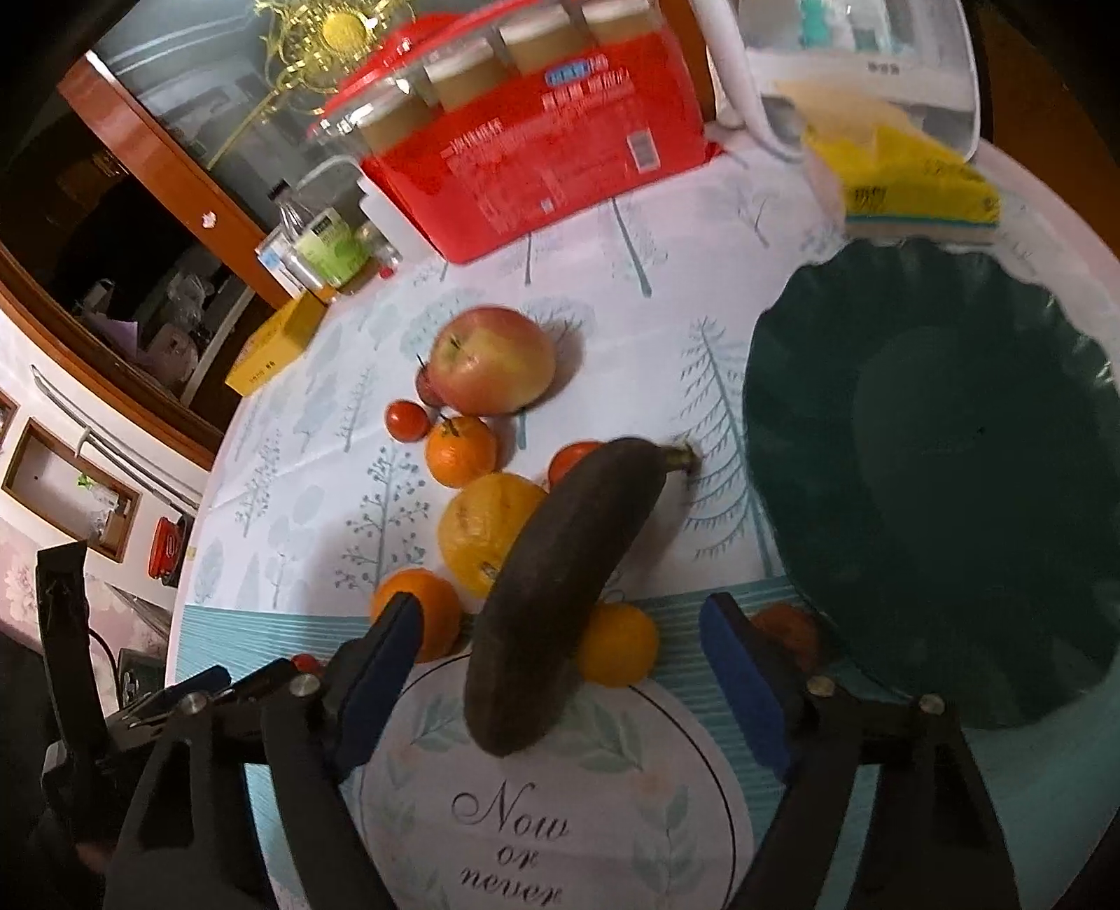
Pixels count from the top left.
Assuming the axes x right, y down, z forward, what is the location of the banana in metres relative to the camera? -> (0.000, 0.032, 0.136)
